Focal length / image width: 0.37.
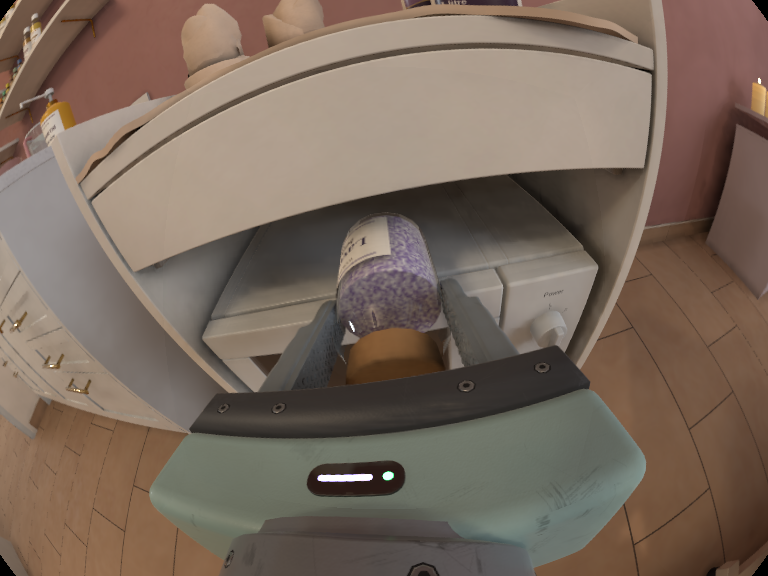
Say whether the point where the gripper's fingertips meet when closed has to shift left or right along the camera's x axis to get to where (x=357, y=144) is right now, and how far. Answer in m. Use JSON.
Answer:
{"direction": "left", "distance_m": 0.020}

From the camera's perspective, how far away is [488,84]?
122mm

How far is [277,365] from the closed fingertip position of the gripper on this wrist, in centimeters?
9.0

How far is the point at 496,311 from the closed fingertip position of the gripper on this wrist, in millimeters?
130

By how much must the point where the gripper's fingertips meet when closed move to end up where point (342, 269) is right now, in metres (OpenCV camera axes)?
(-0.031, -0.024, -0.009)

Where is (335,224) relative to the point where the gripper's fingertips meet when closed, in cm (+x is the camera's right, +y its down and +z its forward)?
(-7.4, -10.3, 20.6)

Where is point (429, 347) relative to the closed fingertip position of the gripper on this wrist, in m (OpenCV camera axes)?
(0.017, 0.015, -0.057)

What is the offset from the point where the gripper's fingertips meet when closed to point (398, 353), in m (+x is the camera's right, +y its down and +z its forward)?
(0.002, 0.016, -0.066)

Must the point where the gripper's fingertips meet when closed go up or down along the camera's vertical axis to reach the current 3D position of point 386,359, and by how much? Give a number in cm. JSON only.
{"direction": "down", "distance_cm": 1.8}

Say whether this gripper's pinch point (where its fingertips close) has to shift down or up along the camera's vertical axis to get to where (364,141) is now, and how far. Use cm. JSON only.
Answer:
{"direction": "up", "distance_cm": 9.5}

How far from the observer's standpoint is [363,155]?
0.150m

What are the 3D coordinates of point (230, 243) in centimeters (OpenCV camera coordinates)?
(-22.9, -6.6, 37.4)

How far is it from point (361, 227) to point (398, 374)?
0.357ft

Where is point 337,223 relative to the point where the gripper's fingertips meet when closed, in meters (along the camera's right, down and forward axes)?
(-0.071, -0.105, 0.207)

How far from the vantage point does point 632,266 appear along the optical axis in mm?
853

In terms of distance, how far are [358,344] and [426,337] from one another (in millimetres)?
33

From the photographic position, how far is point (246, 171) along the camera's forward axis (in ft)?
0.491

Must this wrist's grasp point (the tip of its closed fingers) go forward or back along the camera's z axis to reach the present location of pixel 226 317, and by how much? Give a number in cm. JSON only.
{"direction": "forward", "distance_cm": 10.8}

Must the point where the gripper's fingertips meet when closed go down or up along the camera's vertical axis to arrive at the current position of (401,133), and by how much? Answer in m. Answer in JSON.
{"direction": "up", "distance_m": 0.099}
